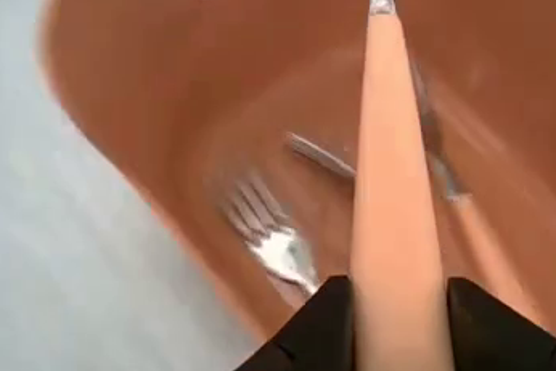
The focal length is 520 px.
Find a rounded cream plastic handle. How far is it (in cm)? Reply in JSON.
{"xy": [402, 334], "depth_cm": 9.4}
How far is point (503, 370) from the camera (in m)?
0.073
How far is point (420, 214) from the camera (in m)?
0.111
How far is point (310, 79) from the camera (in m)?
0.264
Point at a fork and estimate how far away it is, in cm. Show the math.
Position in the image: (267, 238)
Endpoints: (252, 252), (292, 225)
Size in the image = sqrt((292 - 252)^2 + (252 - 225)^2) = 48 px
True size ≈ 2.2 cm
Distance from the camera = focal length * true size / size in the image = 520 * 2.2 / 48 = 23.8 cm
